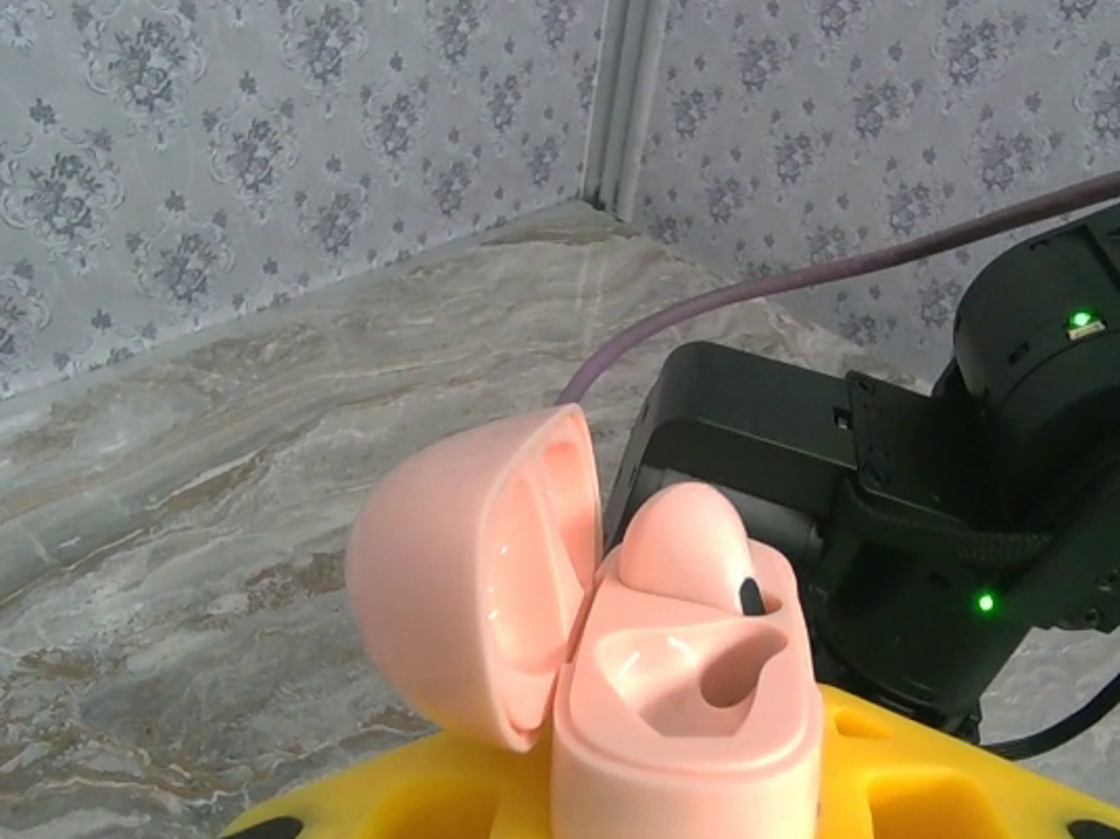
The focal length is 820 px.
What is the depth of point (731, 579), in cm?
7.5
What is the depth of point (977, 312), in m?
0.19
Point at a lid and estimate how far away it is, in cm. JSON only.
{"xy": [476, 543], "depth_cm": 5.8}
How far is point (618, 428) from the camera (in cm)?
54.3
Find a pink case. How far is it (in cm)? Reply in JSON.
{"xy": [685, 700], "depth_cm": 6.9}
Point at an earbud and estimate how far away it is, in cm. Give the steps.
Location: (685, 552)
Edge pixels: (629, 527), (750, 556)
Size in the image = √((750 − 629)² + (556 − 527)²) = 124 px
True size ≈ 1.2 cm
Distance from the camera = focal length × true size / size in the image = 820 × 1.2 / 124 = 7.9 cm
